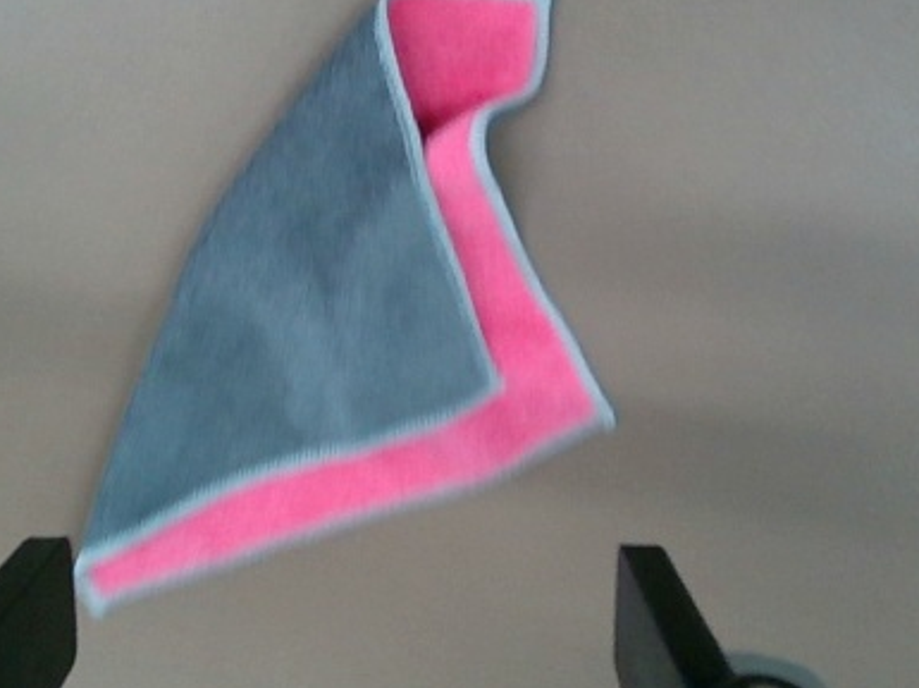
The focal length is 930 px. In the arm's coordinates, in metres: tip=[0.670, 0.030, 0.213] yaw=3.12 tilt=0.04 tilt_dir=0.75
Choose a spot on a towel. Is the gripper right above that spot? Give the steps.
Towel: pixel (337, 309)
Where the gripper would land: (397, 308)
Offset right in the image ≈ -0.023 m
Offset up in the image ≈ 0.000 m
Image right, in the arm's axes = (cos(yaw), sin(yaw)) = (cos(3.12), sin(3.12)) = (-1.000, 0.022)
Image up, in the arm's axes = (-sin(yaw), cos(yaw)) = (-0.022, -1.000)
Move = offset right × image right + offset up × image up = -0.023 × (-1.000, 0.022) + 0.000 × (-0.022, -1.000) = (0.023, -0.001) m
New position = tip + move = (0.670, 0.030) + (0.023, -0.001) = (0.693, 0.029) m
Length of the move = √(0.023² + (-0.001)²) = 0.023 m
Lined up (within 0.02 m)? 0.023 ≥ 0.02, so no
